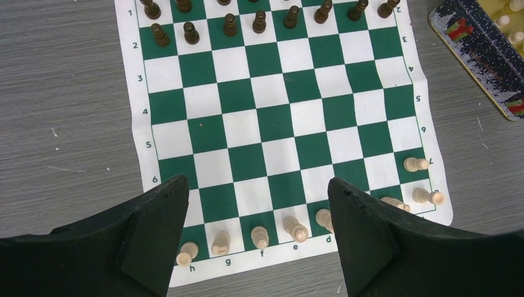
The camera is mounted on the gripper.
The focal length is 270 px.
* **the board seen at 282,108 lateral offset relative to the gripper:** 2.6 cm to the right
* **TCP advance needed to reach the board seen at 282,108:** 14.3 cm
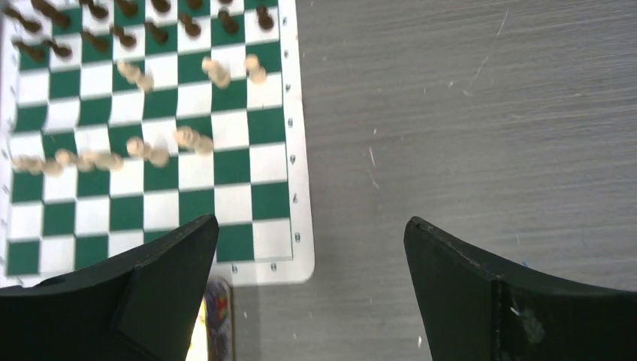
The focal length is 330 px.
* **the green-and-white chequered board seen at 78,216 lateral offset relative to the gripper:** 23.7 cm to the left
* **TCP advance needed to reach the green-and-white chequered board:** 10.4 cm
